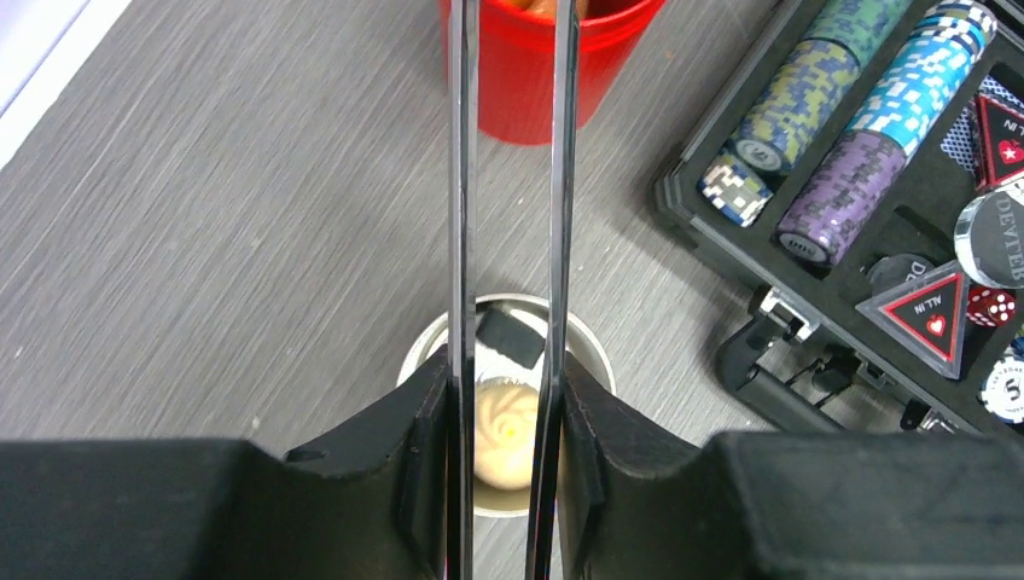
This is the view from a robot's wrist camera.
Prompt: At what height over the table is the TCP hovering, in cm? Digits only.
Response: 18.5

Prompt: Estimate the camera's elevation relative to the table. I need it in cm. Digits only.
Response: 33.4

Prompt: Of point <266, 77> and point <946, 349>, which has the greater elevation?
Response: point <946, 349>

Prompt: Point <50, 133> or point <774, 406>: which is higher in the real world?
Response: point <774, 406>

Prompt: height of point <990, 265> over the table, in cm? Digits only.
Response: 5.8

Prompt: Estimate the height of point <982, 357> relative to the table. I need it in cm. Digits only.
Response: 5.1

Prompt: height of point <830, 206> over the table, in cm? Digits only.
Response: 6.7

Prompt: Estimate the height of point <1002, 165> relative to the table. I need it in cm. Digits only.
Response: 5.8

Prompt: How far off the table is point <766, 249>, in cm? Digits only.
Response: 5.2

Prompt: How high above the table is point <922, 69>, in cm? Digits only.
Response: 6.5

